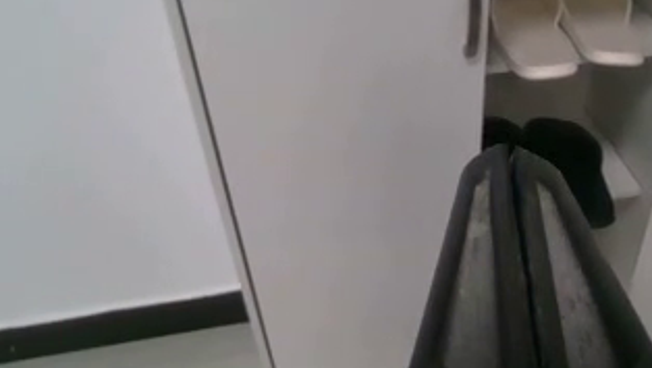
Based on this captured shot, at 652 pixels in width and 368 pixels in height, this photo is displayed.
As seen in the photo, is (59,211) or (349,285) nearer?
(349,285)

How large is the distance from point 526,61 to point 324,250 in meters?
0.265

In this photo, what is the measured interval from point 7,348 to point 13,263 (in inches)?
6.71

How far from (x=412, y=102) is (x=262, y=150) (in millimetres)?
131

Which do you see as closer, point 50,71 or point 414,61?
point 414,61

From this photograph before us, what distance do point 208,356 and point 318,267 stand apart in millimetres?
462

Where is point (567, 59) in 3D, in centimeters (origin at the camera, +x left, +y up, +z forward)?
(-22.7, 11.8, 61.0)

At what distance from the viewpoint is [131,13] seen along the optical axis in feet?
2.572

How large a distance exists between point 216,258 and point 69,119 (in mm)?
286

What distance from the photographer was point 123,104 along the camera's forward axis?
857 mm

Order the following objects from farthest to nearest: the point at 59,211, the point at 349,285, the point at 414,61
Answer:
1. the point at 59,211
2. the point at 349,285
3. the point at 414,61

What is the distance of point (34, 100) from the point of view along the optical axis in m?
0.845

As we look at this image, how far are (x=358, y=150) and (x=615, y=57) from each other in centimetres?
25.9

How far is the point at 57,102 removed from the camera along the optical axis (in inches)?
33.42

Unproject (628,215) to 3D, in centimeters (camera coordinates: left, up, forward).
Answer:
(-38.3, -3.9, 80.9)

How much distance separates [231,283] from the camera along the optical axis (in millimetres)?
1071

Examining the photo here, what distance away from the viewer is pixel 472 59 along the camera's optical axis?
554 mm

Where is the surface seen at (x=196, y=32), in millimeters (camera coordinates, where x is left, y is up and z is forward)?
(89, 107, 508)

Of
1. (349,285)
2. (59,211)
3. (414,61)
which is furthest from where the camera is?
(59,211)

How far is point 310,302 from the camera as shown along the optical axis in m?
0.716

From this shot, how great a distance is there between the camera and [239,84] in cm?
54.0

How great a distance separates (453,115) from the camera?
590 millimetres
